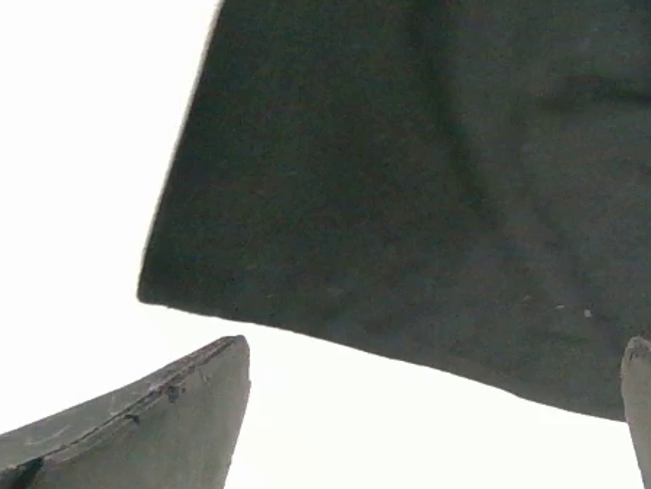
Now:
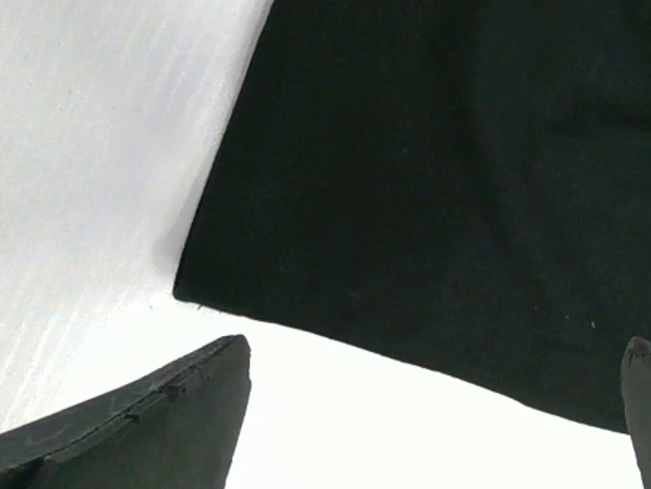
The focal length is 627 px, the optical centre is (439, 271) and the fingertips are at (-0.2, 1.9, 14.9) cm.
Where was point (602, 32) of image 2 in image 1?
[595, 0]
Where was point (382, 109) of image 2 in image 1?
[357, 91]
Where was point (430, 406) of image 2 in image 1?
[424, 402]
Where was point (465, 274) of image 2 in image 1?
[453, 265]
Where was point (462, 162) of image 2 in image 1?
[445, 146]
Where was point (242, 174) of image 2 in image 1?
[207, 166]
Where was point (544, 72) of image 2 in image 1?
[531, 45]
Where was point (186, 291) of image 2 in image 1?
[152, 293]
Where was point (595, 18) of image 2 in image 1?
out of view
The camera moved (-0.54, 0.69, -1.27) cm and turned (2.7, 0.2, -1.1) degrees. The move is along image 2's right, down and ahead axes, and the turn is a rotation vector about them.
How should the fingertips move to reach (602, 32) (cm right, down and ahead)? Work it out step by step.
Same point in image 1: (595, 0)
Lens distortion: small
Corrected for the turn = (595, 0) rotated by (-2.7, -0.2, 1.1) degrees = (595, 38)
Disparity in x = 595 - 602 = -7 px, too small to triangulate
Estimated depth ≈ 21.9 cm
Right of the camera = (x - centre x) * depth / focal length = (602 - 439) * 21.9 / 627 = 5.7 cm
Down from the camera = (y - centre y) * depth / focal length = (32 - 271) * 21.9 / 627 = -8.3 cm
Offset = (right, down, depth) - fingertips = (5.7, -8.3, 21.9) - (-0.2, 1.9, 14.9) = (5.9, -10.2, 7.0) cm
Would the fingertips close on that exact spot? no
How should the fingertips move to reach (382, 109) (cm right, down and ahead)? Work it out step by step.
Same point in image 1: (357, 91)
Lens distortion: small
Corrected for the turn = (357, 91) rotated by (-2.7, -0.2, 1.1) degrees = (359, 121)
Disparity in x = 359 - 382 = -23 px
Pixels from centre = 359 - 439 = -80 px
Depth = (focal length * move right - pixels from centre * move ahead) / disparity = (627 * (-0.54) - (-80) * (-1.27)) / (-23) = (-338.58 - 101.6) / (-23) = -440.18 / (-23) = 19.1 cm
Right of the camera = (x - centre x) * depth / focal length = (382 - 439) * 19.1 / 627 = -1.7 cm
Down from the camera = (y - centre y) * depth / focal length = (109 - 271) * 19.1 / 627 = -4.9 cm
Offset = (right, down, depth) - fingertips = (-1.7, -4.9, 19.1) - (-0.2, 1.9, 14.9) = (-1.5, -6.8, 4.2) cm
Would the fingertips close on that exact spot? no
